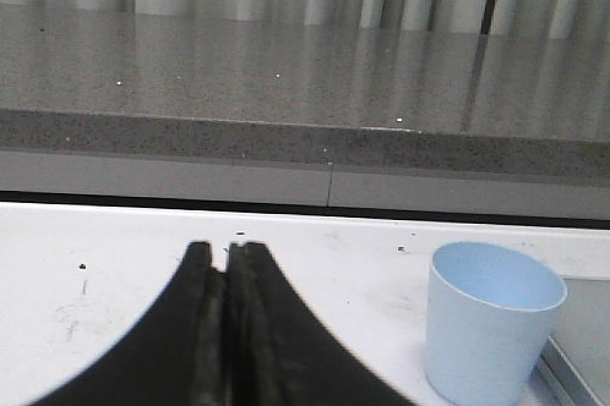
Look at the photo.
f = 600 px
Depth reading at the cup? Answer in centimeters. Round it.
About 34 cm from the camera.
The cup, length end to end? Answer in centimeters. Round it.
Maybe 10 cm.
